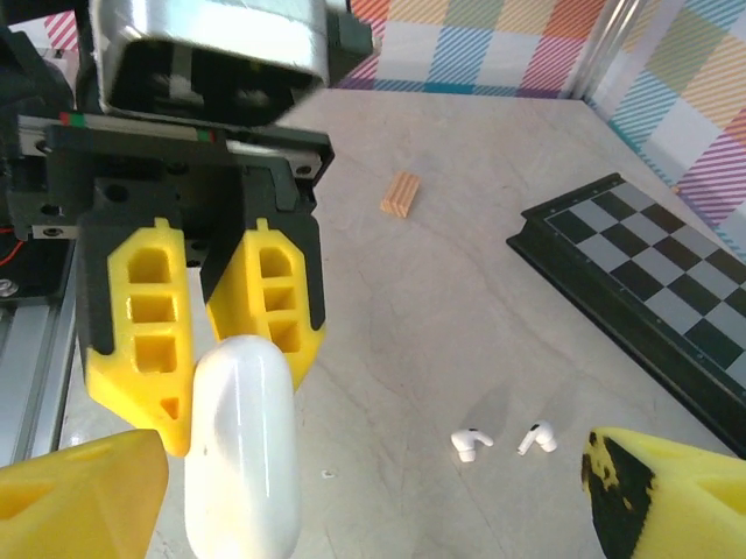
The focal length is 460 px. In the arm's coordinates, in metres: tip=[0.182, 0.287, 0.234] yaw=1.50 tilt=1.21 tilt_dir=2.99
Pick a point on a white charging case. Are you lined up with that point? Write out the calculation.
White charging case: at (241, 466)
Going straight down, the gripper lands: below the image
Error right in the image ≈ -0.026 m
Error up in the image ≈ 0.003 m
Image right, in the arm's axes = (cos(yaw), sin(yaw)) = (cos(1.50), sin(1.50)) = (0.071, 0.997)
Image up, in the arm's axes = (-sin(yaw), cos(yaw)) = (-0.997, 0.071)
Move = error right · image right + error up · image up = -0.026 · (0.071, 0.997) + 0.003 · (-0.997, 0.071) = (-0.005, -0.026) m
New position = tip + move = (0.182, 0.287) + (-0.005, -0.026) = (0.177, 0.261) m
Distance to move = √((-0.005)² + (-0.026)²) = 0.026 m
Lined up (within 0.02 m)? 0.026 ≥ 0.02, so no
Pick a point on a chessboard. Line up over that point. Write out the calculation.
Chessboard: at (653, 268)
Going straight down, the gripper lands: below the image
Error right in the image ≈ 0.317 m
Error up in the image ≈ 0.270 m
Image right, in the arm's axes = (cos(yaw), sin(yaw)) = (cos(1.50), sin(1.50)) = (0.071, 0.997)
Image up, in the arm's axes = (-sin(yaw), cos(yaw)) = (-0.997, 0.071)
Move = error right · image right + error up · image up = 0.317 · (0.071, 0.997) + 0.270 · (-0.997, 0.071) = (-0.247, 0.335) m
New position = tip + move = (0.182, 0.287) + (-0.247, 0.335) = (-0.065, 0.622) m
Distance to move = √((-0.247)² + 0.335²) = 0.416 m
Lined up to begin with (within 0.02 m)? 0.416 ≥ 0.02, so no
